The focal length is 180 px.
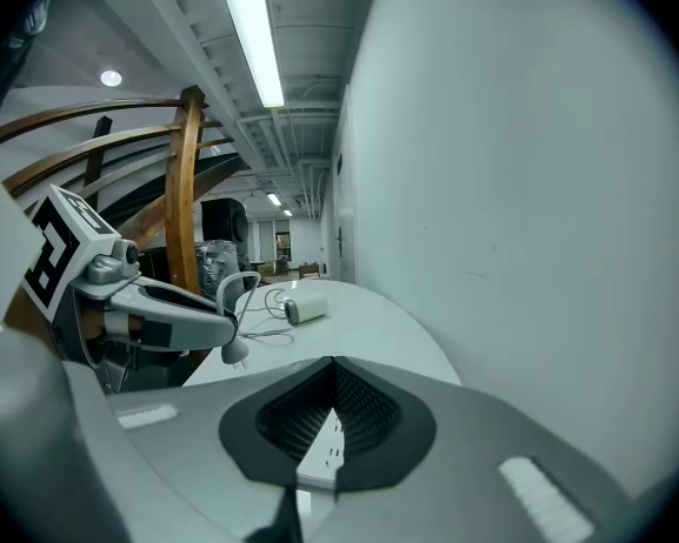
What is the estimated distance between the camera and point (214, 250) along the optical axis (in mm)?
1428

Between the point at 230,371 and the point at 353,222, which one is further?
the point at 353,222

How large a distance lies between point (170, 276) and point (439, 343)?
1.549m

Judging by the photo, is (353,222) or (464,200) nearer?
(464,200)

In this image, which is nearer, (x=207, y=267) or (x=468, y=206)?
(x=468, y=206)

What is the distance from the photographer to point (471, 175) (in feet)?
0.814

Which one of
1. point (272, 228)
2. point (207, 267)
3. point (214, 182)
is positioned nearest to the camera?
point (207, 267)

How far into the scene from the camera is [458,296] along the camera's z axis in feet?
1.021

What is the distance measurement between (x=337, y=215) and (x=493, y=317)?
190.0cm

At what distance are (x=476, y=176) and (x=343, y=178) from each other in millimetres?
1403

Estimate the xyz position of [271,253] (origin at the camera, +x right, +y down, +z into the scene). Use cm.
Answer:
(-153.4, -41.2, 385.9)

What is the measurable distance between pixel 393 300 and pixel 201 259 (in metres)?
1.552

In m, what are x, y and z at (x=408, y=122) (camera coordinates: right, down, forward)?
(0.194, -0.414, 0.396)

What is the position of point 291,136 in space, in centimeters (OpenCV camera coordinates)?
(-57.3, -161.7, 181.0)

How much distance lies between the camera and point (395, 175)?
1.725 feet

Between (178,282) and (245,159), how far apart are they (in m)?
2.029

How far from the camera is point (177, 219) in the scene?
91.2 centimetres

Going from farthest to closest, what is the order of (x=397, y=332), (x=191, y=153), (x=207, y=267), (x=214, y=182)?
(x=214, y=182) > (x=207, y=267) > (x=191, y=153) > (x=397, y=332)

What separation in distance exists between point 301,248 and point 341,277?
2.198m

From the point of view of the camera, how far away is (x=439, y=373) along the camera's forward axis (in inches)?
10.32

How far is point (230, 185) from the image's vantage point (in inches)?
123.55

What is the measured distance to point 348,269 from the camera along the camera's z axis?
58.99 inches

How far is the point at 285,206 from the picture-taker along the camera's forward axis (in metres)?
3.504
